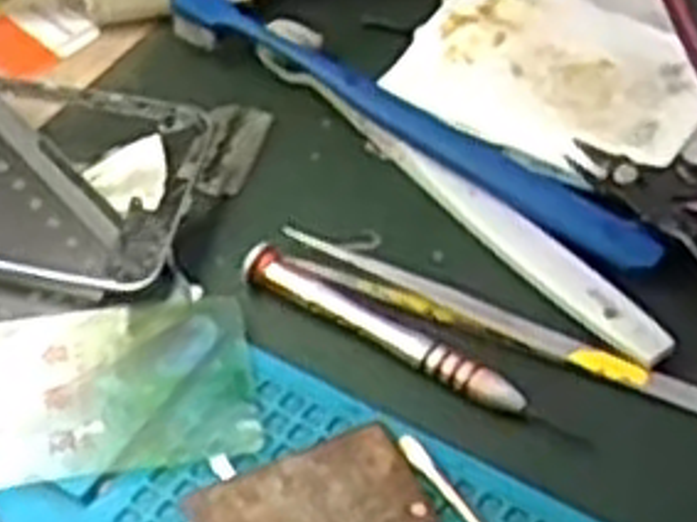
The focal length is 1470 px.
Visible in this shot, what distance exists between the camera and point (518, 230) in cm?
45.8

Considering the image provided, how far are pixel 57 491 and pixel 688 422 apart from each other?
17.7 cm

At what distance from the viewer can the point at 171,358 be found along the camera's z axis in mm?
422

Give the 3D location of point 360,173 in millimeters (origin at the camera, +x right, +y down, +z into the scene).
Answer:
(4, -29, 490)

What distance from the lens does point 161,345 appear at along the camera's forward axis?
0.424m

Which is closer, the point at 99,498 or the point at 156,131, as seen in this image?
the point at 99,498

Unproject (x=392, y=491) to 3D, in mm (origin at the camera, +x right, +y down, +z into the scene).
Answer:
(12, 62, 397)

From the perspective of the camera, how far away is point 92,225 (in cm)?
45.1

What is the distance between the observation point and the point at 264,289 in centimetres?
44.3

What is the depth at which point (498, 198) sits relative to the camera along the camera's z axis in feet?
1.525

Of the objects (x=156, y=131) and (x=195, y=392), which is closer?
(x=195, y=392)

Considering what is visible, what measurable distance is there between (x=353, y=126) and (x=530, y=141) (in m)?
0.060

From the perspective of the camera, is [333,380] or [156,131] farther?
[156,131]

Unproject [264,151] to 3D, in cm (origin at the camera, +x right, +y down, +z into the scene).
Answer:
(-2.8, -3.7, 49.1)

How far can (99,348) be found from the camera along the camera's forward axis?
42.0 cm

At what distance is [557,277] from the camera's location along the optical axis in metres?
0.447

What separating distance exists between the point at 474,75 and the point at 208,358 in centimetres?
15.0

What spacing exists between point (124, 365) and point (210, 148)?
0.100 m

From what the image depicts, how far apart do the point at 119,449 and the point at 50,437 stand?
0.019 m

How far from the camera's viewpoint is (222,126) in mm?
500

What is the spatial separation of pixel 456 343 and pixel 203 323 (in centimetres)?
7.4
